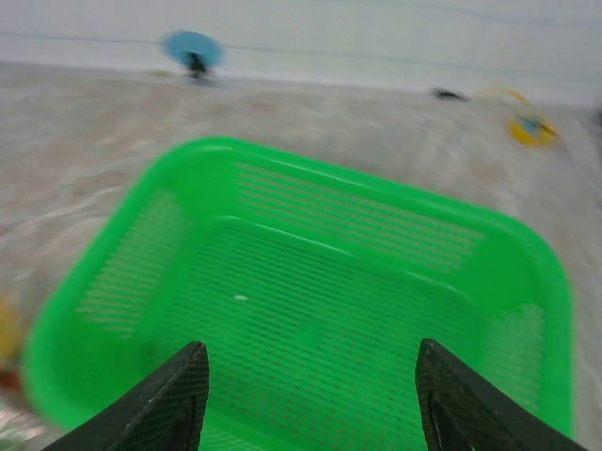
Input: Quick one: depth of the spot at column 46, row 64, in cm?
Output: Roughly 59.8 centimeters from the viewpoint.
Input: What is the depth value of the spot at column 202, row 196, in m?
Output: Somewhere near 0.391 meters.
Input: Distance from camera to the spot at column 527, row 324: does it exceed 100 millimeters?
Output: yes
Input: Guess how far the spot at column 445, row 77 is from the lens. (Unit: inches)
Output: The spot at column 445, row 77 sits about 21.0 inches away.
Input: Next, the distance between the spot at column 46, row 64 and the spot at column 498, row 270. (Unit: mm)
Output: 723 millimeters or so.
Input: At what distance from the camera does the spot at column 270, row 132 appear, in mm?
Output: I'd say 497 millimeters.
